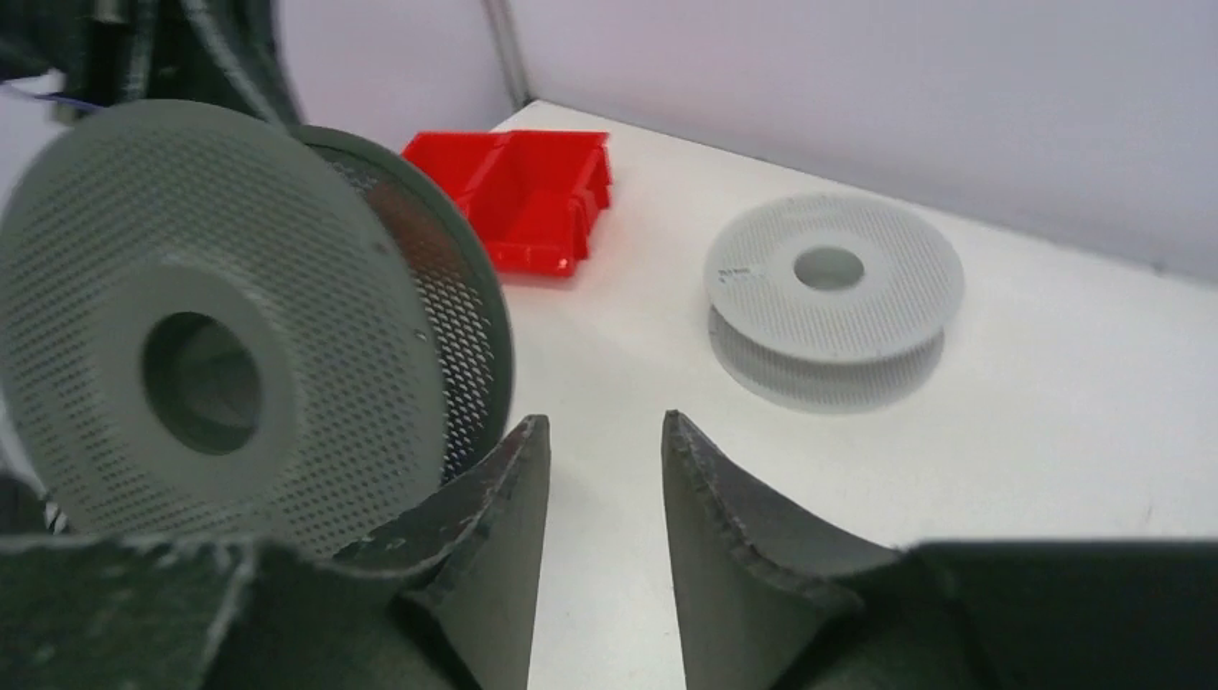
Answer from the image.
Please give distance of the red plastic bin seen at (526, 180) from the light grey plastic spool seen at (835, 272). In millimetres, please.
383 millimetres
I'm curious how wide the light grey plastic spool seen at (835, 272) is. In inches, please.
7.1 inches
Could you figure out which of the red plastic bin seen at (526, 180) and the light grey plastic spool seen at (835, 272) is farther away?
the red plastic bin
